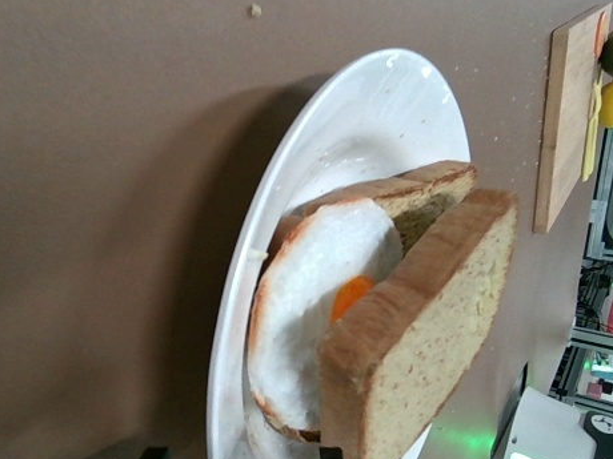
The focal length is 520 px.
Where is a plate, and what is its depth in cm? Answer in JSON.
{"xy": [383, 120], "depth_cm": 21.1}
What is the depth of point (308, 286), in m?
0.174
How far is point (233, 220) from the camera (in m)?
0.180
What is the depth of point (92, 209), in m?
0.135
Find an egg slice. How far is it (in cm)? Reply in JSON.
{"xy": [347, 241], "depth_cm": 18.8}
